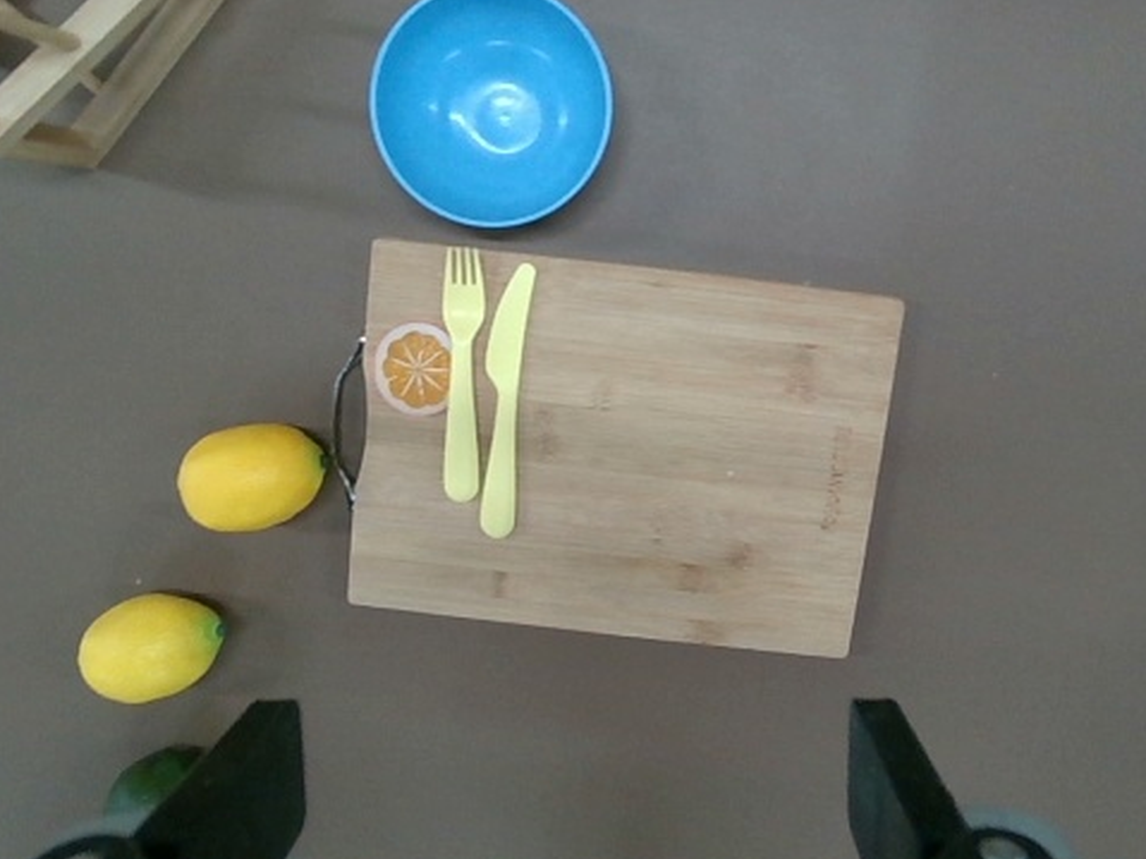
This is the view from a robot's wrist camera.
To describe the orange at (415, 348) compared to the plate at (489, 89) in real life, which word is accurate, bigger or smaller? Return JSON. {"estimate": "smaller"}
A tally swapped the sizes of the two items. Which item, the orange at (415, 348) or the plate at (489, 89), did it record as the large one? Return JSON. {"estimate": "the orange"}
